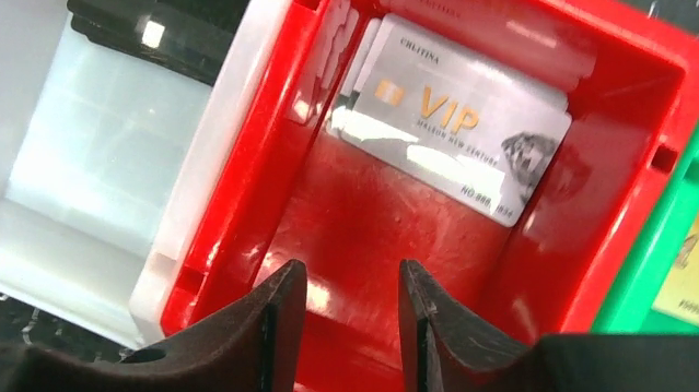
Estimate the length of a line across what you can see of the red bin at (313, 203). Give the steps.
True span: about 11.7 cm
Edges: (250, 109), (612, 280)
Span in pixels = sqrt((612 - 250)^2 + (280 - 109)^2) = 400 px
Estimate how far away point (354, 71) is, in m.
0.20
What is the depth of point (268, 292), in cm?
11.1
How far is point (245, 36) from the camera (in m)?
0.13
